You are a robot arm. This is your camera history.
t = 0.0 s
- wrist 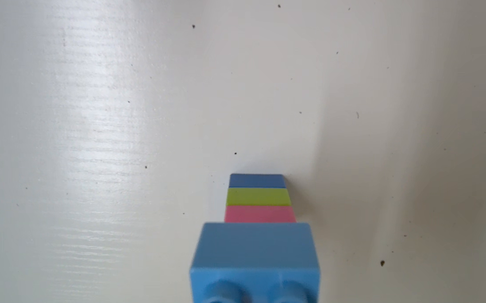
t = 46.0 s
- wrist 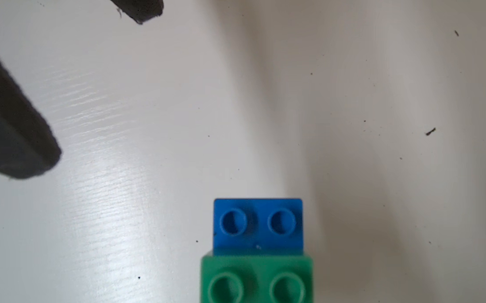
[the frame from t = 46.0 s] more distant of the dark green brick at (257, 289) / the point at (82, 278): the point at (82, 278)
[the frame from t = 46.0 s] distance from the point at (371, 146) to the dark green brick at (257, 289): 0.150 meters
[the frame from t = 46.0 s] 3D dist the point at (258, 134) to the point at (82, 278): 0.146 meters
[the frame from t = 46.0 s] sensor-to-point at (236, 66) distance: 0.210 meters
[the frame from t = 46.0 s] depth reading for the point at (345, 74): 0.205 meters
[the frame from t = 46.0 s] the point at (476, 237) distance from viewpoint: 0.183 meters
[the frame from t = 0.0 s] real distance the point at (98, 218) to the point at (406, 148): 0.195 meters
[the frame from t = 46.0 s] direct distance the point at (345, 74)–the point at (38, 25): 0.221 meters
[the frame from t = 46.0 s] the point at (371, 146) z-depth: 0.196 meters
